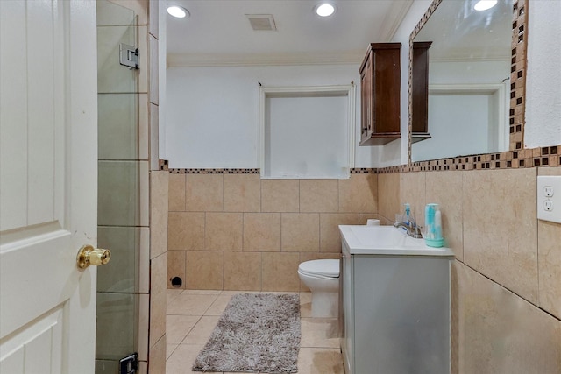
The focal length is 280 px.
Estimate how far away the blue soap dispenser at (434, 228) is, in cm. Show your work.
Endpoints: (430, 203), (435, 247)
Actual span ~ 21.6 cm
Span in pixels = sqrt((435 - 430)**2 + (247 - 203)**2) = 44 px
Depth = focal length * actual span / span in pixels = 280 * 21.6 / 44 = 137.5 cm
